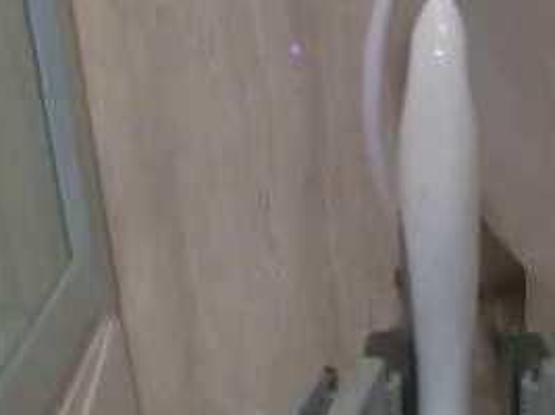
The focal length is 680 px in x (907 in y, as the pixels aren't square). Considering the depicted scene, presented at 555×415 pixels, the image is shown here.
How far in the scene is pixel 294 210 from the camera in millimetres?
648

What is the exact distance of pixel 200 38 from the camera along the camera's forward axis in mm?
617

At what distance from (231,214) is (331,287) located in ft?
0.388

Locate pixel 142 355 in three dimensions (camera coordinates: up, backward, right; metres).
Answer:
(-0.101, -0.657, -0.119)

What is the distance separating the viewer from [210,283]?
0.648 meters

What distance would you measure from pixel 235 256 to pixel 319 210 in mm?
83

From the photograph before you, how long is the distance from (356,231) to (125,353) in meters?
0.228

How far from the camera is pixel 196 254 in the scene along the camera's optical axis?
0.643 meters

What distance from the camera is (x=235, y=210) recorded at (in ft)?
2.093

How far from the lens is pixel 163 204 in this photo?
63.7 cm

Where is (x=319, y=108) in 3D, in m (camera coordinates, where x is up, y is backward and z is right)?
(0.068, -0.632, 0.039)

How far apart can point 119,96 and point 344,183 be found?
0.689 feet

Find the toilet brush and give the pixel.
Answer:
[437,204]

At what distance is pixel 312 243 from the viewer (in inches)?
25.95

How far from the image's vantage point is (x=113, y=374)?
647 mm
